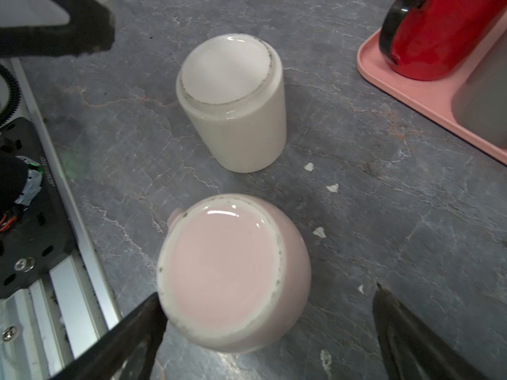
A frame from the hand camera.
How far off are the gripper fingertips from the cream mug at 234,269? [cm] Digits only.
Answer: 2.5
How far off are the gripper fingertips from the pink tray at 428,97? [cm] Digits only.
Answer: 24.7
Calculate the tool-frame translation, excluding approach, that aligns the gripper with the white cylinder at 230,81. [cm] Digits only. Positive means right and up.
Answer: (-2.6, 7.9)
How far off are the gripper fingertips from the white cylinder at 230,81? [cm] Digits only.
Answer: 13.5
